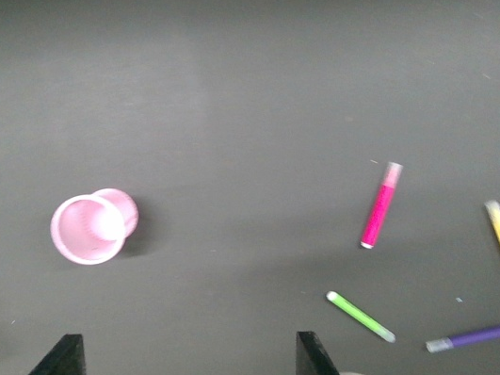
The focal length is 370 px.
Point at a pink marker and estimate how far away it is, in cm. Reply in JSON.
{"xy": [393, 172], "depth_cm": 53.9}
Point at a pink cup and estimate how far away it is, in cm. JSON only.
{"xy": [91, 224], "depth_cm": 55.3}
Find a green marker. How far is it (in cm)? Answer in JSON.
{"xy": [336, 299], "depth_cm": 57.1}
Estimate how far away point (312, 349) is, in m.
0.132
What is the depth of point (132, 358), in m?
0.603
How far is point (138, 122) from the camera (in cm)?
52.8
